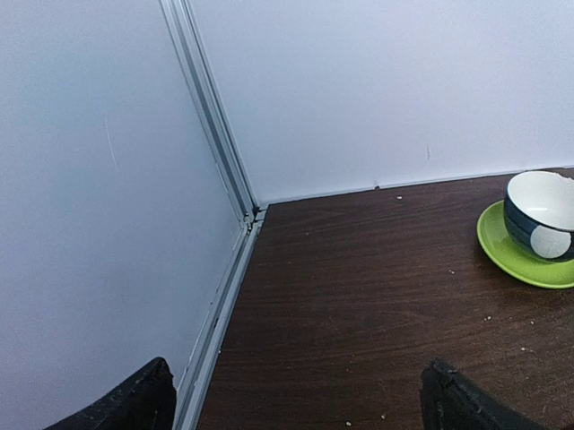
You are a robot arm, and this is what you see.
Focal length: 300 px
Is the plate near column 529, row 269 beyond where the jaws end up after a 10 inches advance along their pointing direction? No.
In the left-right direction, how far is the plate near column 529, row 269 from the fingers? Right by 0.23 meters.
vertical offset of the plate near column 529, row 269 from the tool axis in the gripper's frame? Down by 0.05 meters.
